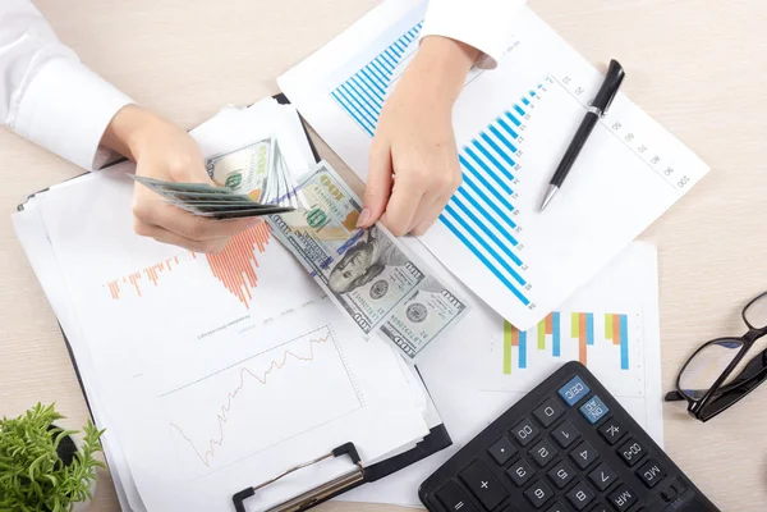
Prompt: Tell me how far into the scene the document with bar chart @ (591, 339) sits, measured from the camera. Use centimeters. Just the number.
Response: 81.0

Prompt: How far does the camera sit from the eyeglasses lens @ (708, 366)? Use centimeters. Just the number.
Response: 79.9

Prompt: Guess how far the fanned dollar bill @ (364, 266) is from the lens. Use centimeters. Just the number.
Response: 80.3

Prompt: depth from camera for the black pen
Use centimeters. Just the number.
Response: 82.6

Prompt: If I'm looking through this camera, how far away is the pen clip @ (609, 87)? Use centimeters. Just the number.
Response: 83.2

Prompt: is point (496, 430) further away than 32 centimeters from cam
True or false?
Response: True

